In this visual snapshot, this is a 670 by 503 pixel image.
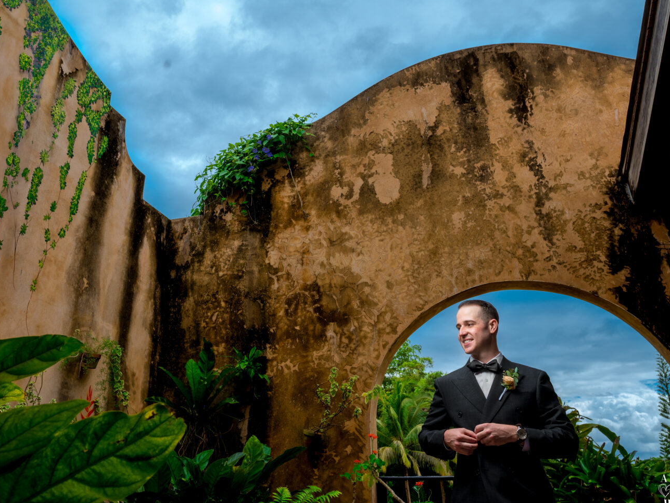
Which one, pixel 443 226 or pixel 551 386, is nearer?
pixel 551 386

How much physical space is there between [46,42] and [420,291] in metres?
3.48

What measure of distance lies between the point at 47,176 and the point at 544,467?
4.65m

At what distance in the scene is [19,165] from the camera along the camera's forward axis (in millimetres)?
3206

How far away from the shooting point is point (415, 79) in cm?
465

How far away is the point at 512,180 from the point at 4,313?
396cm

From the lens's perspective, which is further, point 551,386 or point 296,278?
point 296,278

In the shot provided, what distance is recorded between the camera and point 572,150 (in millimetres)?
4152

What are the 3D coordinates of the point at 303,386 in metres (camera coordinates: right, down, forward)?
(-0.27, 1.14, 4.05)

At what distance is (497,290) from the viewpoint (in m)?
4.12

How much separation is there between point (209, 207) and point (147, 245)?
0.72 metres

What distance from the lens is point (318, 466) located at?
3.77 metres

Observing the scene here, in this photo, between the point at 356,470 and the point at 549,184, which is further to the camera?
the point at 549,184

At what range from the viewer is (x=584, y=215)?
3.96 m

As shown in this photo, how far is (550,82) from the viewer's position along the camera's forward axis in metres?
4.37

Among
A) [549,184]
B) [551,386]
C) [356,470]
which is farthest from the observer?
[549,184]

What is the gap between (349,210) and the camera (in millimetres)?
4456

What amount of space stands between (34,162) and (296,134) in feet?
7.63

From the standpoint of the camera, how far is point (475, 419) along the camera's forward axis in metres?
2.32

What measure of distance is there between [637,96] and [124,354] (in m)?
4.60

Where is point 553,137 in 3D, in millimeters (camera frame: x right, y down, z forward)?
(1919, -999, 4219)

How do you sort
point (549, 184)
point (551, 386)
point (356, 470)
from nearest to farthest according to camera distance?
point (551, 386)
point (356, 470)
point (549, 184)

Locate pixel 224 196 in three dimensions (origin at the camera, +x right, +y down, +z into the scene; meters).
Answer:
(-1.14, -0.57, 4.88)
